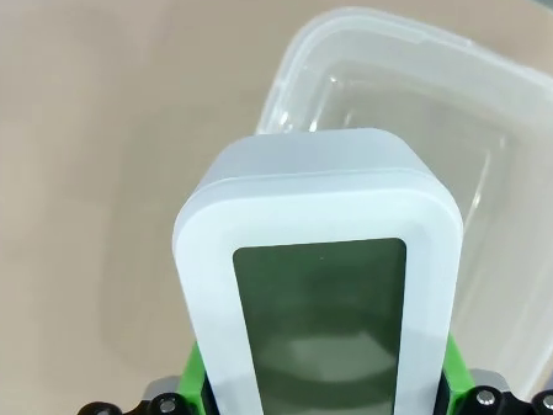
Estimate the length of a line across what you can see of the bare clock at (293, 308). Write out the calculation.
Physical size ≈ 6.1 cm
Endpoints: (188, 310), (450, 306)
Apparent size = √((450 − 188)² + (310 − 306)²) = 262 px
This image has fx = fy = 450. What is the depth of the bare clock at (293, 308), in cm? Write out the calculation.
Distance = focal length × physical size ÷ apparent size = 450 × 6.1 ÷ 262 = 10.5 cm
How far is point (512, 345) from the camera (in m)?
0.287
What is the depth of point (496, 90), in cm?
24.5
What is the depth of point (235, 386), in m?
0.108
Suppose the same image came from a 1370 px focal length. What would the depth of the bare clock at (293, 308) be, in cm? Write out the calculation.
Distance = focal length × physical size ÷ apparent size = 1370 × 6.1 ÷ 262 = 31.9 cm
